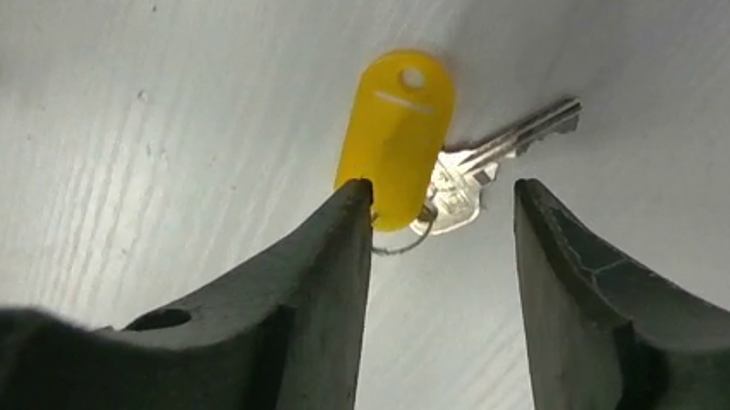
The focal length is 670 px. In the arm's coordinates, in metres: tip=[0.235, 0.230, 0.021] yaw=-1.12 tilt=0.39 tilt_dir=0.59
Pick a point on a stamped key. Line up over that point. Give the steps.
Stamped key: at (464, 172)
Going straight down, the gripper lands at: (446, 164)
Offset right in the picture ≈ 0.005 m
Offset up in the picture ≈ -0.002 m
Picture right, in the arm's axes = (cos(yaw), sin(yaw)) = (cos(-1.12), sin(-1.12)) = (0.436, -0.900)
Picture up, in the arm's axes = (-sin(yaw), cos(yaw)) = (0.900, 0.436)
Move = offset right × picture right + offset up × picture up = 0.005 × (0.436, -0.900) + (-0.002) × (0.900, 0.436) = (0.000, -0.005) m
Target = tip + move = (0.235, 0.230) + (0.000, -0.005) = (0.235, 0.225) m
Distance to move = √(0.000² + (-0.005)²) = 0.005 m
Already lined up (within 0.02 m)? 0.005 < 0.02, so yes
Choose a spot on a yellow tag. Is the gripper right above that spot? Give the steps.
Yellow tag: at (404, 103)
Going straight down, the gripper lands at: (446, 164)
Offset right in the picture ≈ -0.009 m
Offset up in the picture ≈ 0.016 m
Picture right, in the arm's axes = (cos(yaw), sin(yaw)) = (cos(-1.12), sin(-1.12)) = (0.436, -0.900)
Picture up, in the arm's axes = (-sin(yaw), cos(yaw)) = (0.900, 0.436)
Move = offset right × picture right + offset up × picture up = -0.009 × (0.436, -0.900) + 0.016 × (0.900, 0.436) = (0.010, 0.015) m
Target = tip + move = (0.235, 0.230) + (0.010, 0.015) = (0.245, 0.245) m
Distance to move = √(0.010² + 0.015²) = 0.018 m
Lined up (within 0.02 m)? 0.018 < 0.02, so yes
